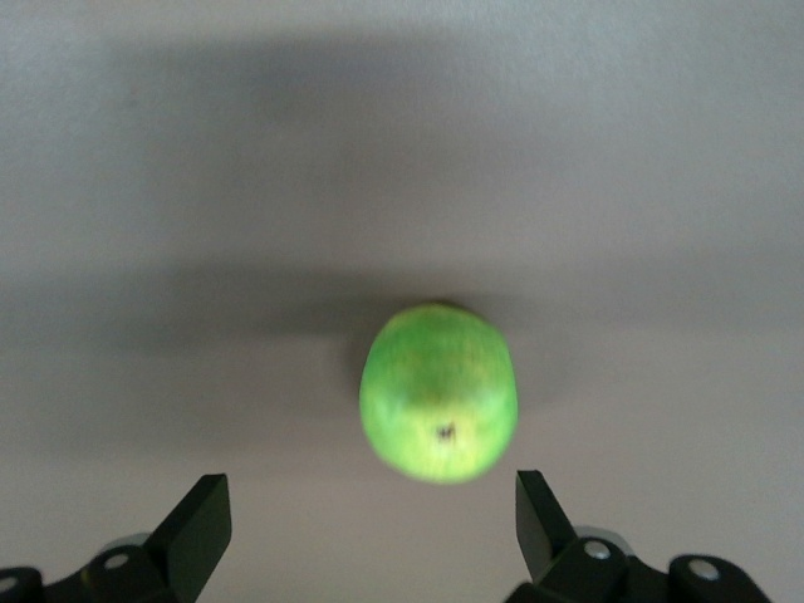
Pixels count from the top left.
To grasp the apple, what opening width is needed in millimeters? Digits only.
72
Depth to the apple, please. Give it in millimeters. Digits only.
209
